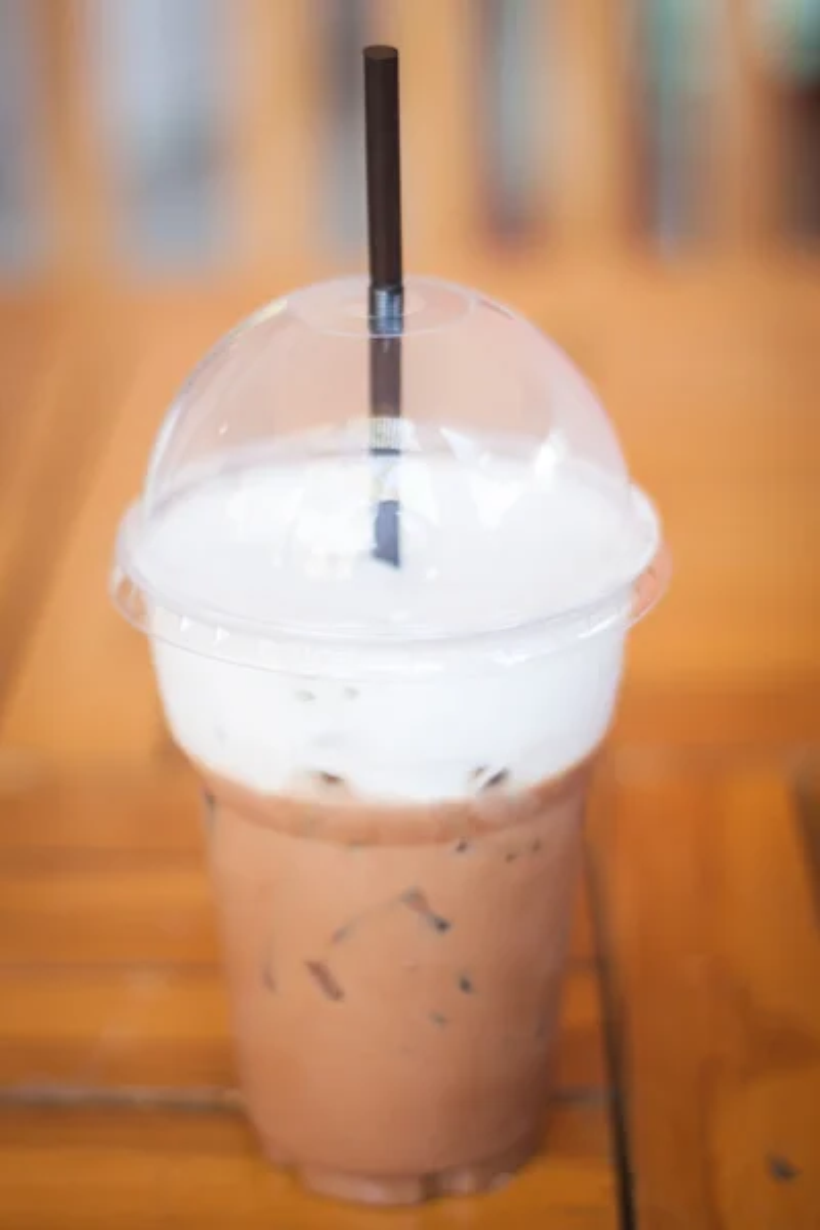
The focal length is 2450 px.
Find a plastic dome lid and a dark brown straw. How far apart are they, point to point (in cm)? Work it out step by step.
Plastic dome lid: pixel (326, 484), depth ≈ 45.9 cm
Dark brown straw: pixel (386, 277), depth ≈ 45.3 cm
Difference across the image ≈ 4.0 cm
Depth difference = 45.9 − 45.3 = 0.6 cm
Distance = √(difference across the image² + depth difference²) = √(4.0² + 0.6²) = 4.0 cm
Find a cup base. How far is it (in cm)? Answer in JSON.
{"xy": [408, 1181], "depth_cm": 46.5}
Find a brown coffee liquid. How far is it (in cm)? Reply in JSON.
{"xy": [396, 976], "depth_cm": 45.4}
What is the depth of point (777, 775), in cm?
56.1
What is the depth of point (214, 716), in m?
0.443
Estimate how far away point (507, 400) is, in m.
0.472
